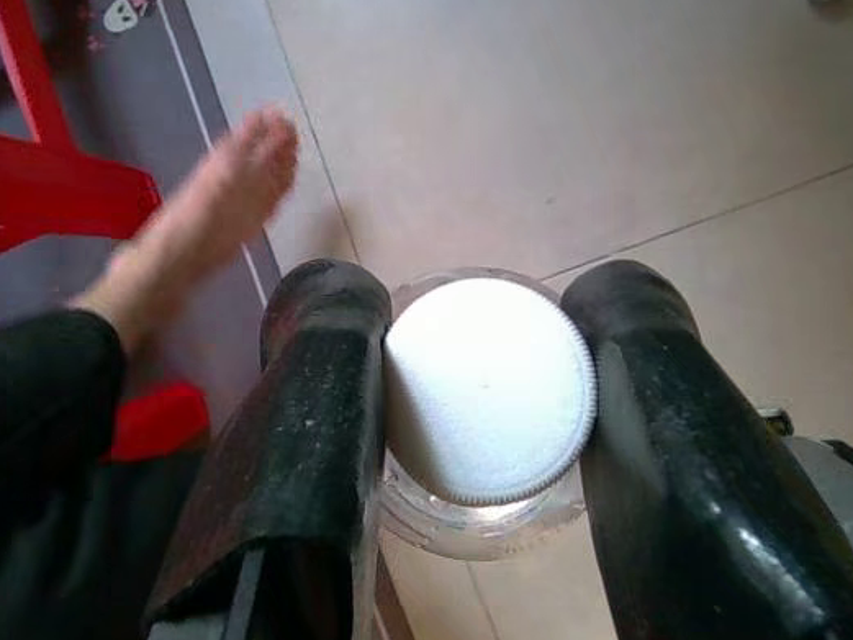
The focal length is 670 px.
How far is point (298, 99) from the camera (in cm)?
69.3
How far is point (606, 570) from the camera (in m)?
0.08
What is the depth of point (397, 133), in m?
0.67
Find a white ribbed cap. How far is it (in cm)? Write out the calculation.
Pixel: (488, 367)
Edge pixels: (489, 278), (493, 502)
Apparent size = √((493 - 489)² + (502 - 278)²) = 224 px
Actual size ≈ 2.7 cm
Depth = focal length · actual size / apparent size = 670 · 2.7 / 224 = 8.1 cm
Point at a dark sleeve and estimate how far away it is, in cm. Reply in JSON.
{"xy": [9, 408], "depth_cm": 34.6}
